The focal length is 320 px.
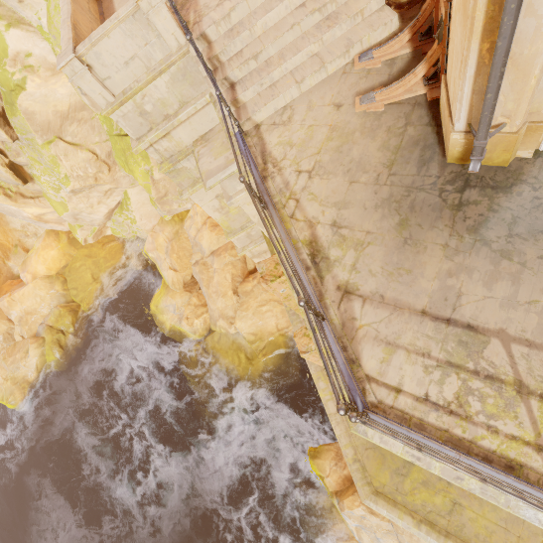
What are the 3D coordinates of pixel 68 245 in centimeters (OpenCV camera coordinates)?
(-1267, -157, 1954)

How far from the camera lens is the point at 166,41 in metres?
6.84

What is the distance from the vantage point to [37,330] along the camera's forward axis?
1862cm

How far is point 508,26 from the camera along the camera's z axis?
279cm

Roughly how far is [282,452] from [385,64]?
12.9m

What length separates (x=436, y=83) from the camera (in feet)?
17.4

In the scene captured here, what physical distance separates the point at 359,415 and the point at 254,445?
1138cm

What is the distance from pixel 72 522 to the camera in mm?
14882

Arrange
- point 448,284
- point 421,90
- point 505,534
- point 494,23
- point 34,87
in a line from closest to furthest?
point 494,23
point 448,284
point 421,90
point 505,534
point 34,87

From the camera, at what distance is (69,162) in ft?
44.9

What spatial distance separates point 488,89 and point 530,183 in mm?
1636

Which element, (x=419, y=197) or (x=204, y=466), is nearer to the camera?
(x=419, y=197)

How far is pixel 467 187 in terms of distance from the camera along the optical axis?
15.0ft

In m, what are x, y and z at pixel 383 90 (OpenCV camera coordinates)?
(1.87, -3.01, 5.54)

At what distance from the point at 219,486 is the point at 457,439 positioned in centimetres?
1252

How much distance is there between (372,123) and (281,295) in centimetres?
340

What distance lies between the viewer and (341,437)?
8.83m

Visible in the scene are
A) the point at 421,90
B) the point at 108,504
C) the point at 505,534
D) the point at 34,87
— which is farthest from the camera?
the point at 108,504

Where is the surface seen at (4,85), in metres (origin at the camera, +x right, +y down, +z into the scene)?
(-9.99, -6.90, 11.89)

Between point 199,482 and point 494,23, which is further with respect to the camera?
point 199,482

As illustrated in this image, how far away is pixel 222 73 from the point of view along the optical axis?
679 cm

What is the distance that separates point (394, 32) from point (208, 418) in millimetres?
14221

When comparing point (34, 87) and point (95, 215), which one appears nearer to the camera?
point (34, 87)
